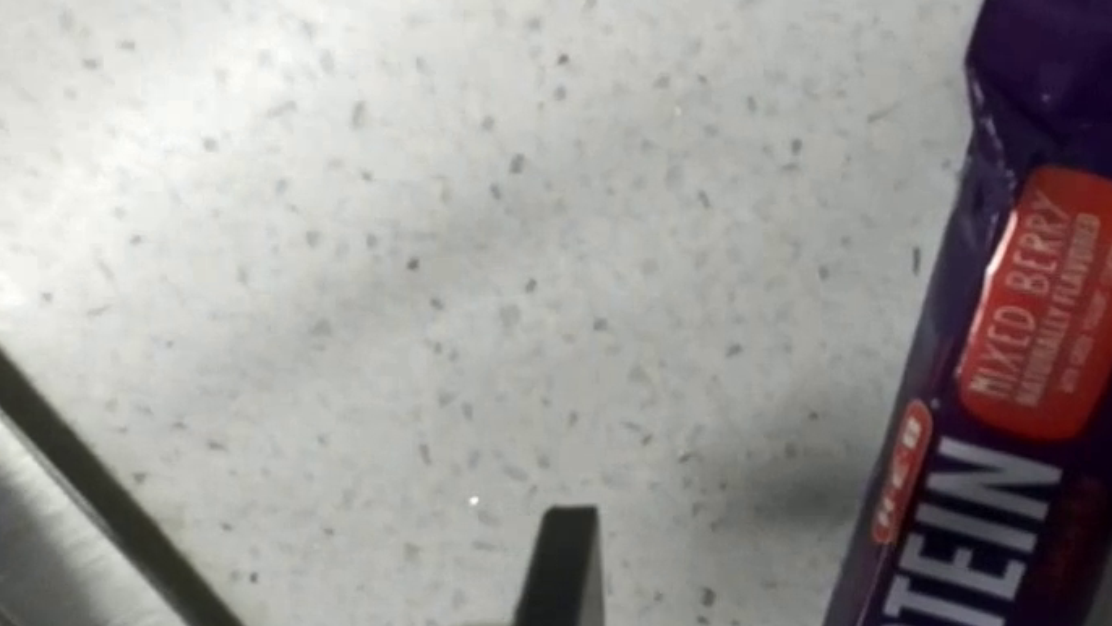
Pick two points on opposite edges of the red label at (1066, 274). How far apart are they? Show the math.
True span ≈ 3.5 cm
Edge pixels: (1009, 432), (1101, 179)
Apparent span = √((1101 - 1009)² + (432 - 179)²) = 269 px
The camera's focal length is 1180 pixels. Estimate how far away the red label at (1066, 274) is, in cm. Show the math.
Distance = focal length · true span / apparent span = 1180 · 3.5 / 269 = 15.4 cm
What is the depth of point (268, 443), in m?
0.196
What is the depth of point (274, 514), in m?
0.200
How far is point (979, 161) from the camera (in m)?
0.159
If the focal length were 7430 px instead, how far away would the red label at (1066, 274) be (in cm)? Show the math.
Distance = focal length · true span / apparent span = 7430 · 3.5 / 269 = 96.7 cm
